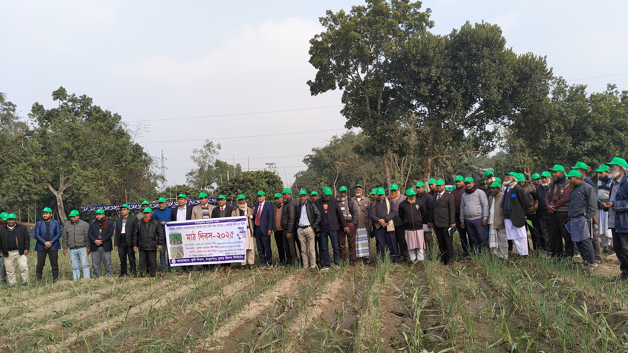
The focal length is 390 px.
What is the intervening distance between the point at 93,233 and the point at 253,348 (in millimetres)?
6201

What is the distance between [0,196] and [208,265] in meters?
32.3

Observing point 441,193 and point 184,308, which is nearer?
point 184,308

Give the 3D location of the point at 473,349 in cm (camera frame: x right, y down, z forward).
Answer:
(153, 166, 371)

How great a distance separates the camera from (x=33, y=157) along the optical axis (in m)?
24.8

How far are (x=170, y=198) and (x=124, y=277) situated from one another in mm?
23366

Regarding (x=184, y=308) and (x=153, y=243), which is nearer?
(x=184, y=308)

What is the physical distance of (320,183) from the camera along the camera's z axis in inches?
1425

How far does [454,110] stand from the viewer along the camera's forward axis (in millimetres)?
18750

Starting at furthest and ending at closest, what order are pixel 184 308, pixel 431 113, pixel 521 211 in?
pixel 431 113 → pixel 521 211 → pixel 184 308

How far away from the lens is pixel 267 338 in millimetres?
4469

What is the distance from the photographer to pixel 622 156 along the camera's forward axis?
25062 mm

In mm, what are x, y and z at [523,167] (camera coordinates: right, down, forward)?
(17864, -764, 32906)

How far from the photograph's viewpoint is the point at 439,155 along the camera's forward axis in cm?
2047

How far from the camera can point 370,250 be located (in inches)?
357

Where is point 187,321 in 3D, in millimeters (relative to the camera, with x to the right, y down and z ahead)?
(-1626, 1871, 4977)

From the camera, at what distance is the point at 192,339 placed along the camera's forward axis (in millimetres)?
4090

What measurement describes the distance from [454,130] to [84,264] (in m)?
16.9

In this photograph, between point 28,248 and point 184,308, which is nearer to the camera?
point 184,308

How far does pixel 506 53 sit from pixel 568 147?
9.78m

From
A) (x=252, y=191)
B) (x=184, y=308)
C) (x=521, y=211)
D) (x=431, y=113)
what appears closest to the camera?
(x=184, y=308)

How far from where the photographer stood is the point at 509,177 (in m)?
7.67

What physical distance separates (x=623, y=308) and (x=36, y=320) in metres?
7.30
